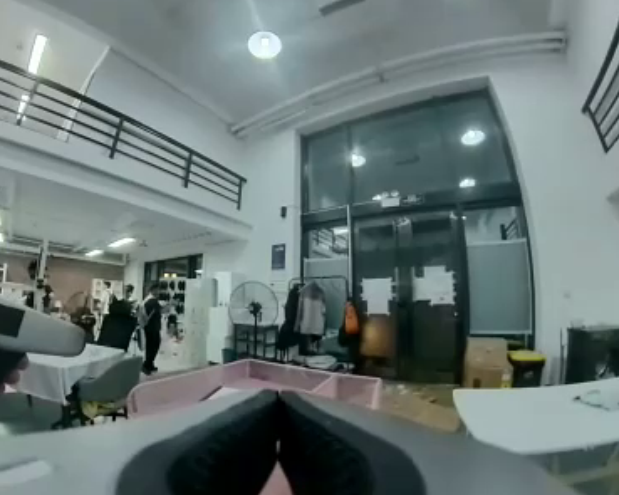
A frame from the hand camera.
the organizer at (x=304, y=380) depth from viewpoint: 490 millimetres
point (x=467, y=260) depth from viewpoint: 3241 millimetres
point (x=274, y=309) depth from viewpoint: 3955 millimetres
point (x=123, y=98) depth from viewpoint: 2986 millimetres
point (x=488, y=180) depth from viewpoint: 3318 millimetres
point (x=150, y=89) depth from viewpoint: 3394 millimetres
